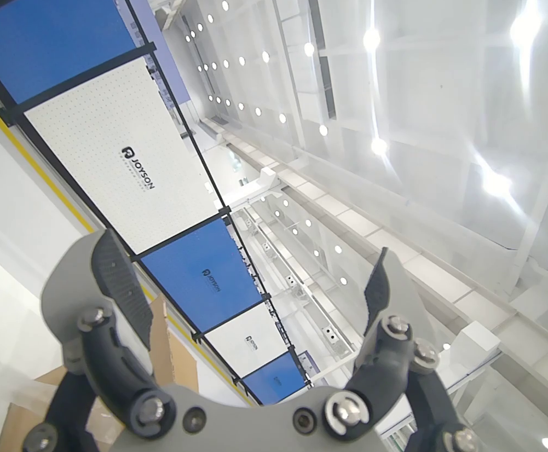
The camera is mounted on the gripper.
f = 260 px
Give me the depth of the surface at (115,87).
about 1.85 metres
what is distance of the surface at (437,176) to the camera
about 5.70 metres
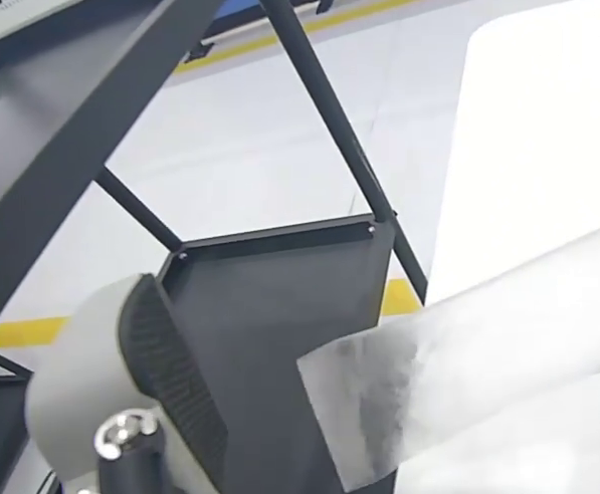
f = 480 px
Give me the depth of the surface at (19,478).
about 1.30 metres
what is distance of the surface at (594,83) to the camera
about 0.27 metres
